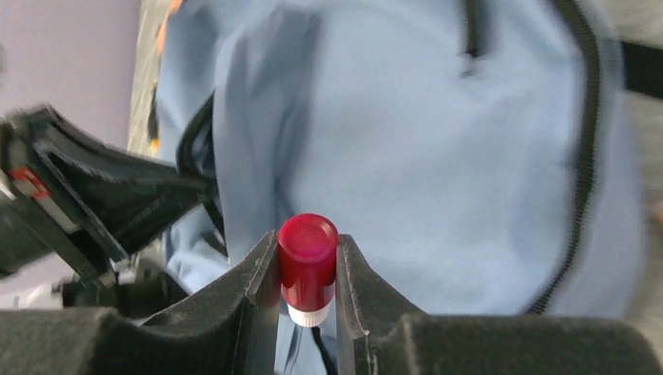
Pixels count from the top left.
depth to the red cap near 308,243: 13.0 cm
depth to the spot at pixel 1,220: 22.1 cm
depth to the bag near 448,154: 21.0 cm
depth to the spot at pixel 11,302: 47.0 cm
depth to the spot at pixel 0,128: 22.7 cm
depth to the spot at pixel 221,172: 26.8 cm
